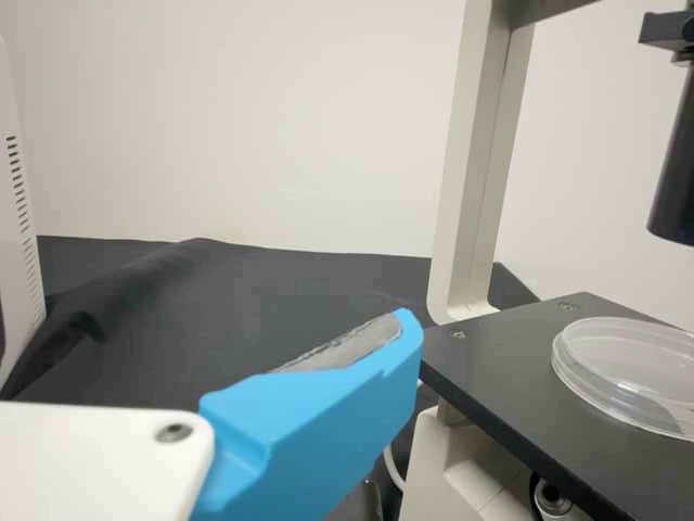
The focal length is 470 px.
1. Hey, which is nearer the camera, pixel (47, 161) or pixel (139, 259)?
Pixel (139, 259)
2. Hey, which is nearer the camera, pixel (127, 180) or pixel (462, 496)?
Pixel (462, 496)
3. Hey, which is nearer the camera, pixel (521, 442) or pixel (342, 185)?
Pixel (521, 442)
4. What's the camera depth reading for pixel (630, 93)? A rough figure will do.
85 cm
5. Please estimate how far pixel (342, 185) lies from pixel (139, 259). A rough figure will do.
42 cm
